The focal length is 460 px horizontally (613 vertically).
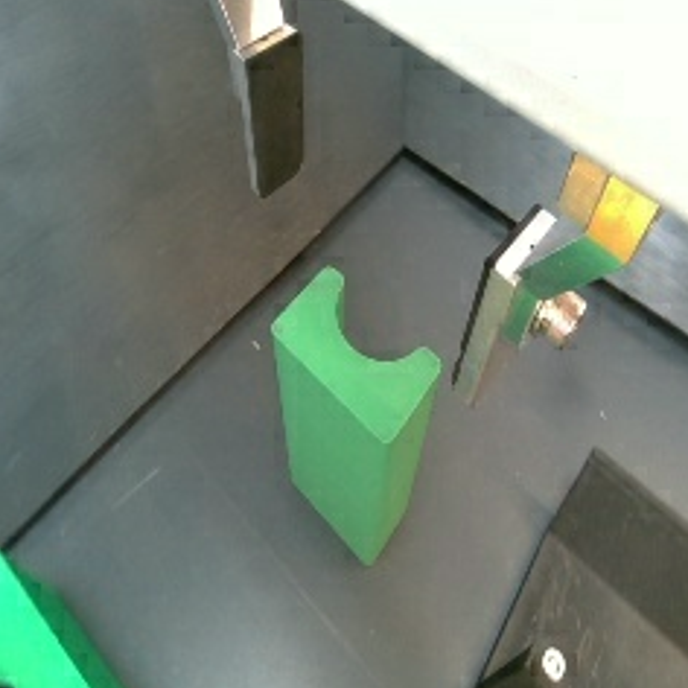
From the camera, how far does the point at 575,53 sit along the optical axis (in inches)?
2.61

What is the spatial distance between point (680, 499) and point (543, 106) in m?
0.261

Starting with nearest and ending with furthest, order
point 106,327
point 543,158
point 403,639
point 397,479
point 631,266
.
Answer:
point 397,479 → point 403,639 → point 106,327 → point 631,266 → point 543,158

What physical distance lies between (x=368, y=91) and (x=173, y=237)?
7.07 inches

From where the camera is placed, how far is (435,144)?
0.370 meters

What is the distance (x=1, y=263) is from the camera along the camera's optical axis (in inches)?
8.95

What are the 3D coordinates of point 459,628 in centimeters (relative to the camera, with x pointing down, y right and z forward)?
(10.5, 5.7, 22.4)

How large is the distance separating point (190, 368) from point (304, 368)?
14.2 cm

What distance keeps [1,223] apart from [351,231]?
218mm

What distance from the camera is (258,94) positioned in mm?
144

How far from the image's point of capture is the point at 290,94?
0.494ft

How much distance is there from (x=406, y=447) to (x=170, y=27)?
23.5cm

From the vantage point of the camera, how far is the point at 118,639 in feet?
0.711

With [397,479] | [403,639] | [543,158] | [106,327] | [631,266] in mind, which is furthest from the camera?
[543,158]

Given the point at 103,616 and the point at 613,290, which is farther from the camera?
the point at 613,290

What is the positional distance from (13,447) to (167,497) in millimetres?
80

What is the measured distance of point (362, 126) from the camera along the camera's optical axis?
358 millimetres

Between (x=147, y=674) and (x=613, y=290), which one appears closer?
(x=147, y=674)

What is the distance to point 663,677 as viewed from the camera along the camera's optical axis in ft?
0.687

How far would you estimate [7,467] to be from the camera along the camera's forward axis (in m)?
0.230

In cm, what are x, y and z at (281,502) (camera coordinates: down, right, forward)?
(6.6, -3.5, 25.1)

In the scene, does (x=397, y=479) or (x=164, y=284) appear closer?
(x=397, y=479)

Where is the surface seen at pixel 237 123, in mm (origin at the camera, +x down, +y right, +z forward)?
(-108, -70, 298)
